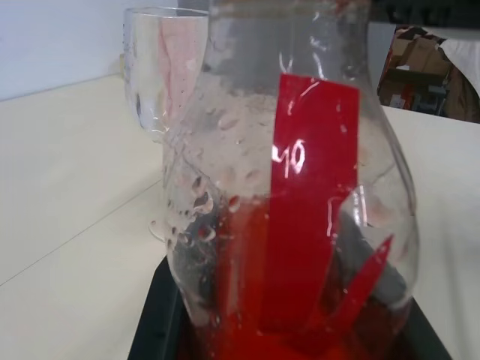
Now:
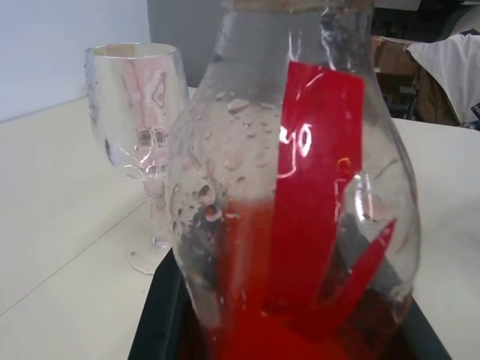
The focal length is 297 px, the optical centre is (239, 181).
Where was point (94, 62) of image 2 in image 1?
[132, 20]
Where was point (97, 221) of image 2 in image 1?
[118, 191]
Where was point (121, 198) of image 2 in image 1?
[142, 171]
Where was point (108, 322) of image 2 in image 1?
[126, 283]
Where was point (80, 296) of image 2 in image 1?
[100, 257]
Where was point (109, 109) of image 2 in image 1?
[143, 70]
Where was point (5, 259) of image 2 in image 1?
[31, 218]
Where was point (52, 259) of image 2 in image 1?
[74, 222]
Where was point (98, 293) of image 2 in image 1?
[117, 256]
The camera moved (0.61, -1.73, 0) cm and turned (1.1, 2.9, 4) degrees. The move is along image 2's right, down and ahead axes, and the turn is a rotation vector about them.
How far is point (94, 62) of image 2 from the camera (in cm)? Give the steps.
Match in image 1: (132, 20)
Lens distortion: small
With the camera's turn undone = (132, 20) rotated by (-1.1, -2.9, -4) degrees = (105, 32)
Parallax in y = 32 − 62 = -30 px
Pixels from centre = 32 − 181 = -149 px
Depth = (focal length × move down − pixels from centre × move ahead) / parallax = (297 × (-1.73) − (-149) × 0) / (-30) = (-513.81 − 0) / (-30) = -513.81 / (-30) = 17.1 cm
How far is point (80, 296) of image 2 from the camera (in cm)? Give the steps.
Match in image 1: (100, 257)
Lens distortion: small
With the camera's turn undone = (100, 257) rotated by (-1.1, -2.9, -4) degrees = (86, 275)
Parallax in y = 275 − 296 = -21 px
Pixels from centre = 275 − 181 = 94 px
Depth = (focal length × move down − pixels from centre × move ahead) / parallax = (297 × (-1.73) − 94 × 0) / (-21) = (-513.81 − 0) / (-21) = -513.81 / (-21) = 24.5 cm
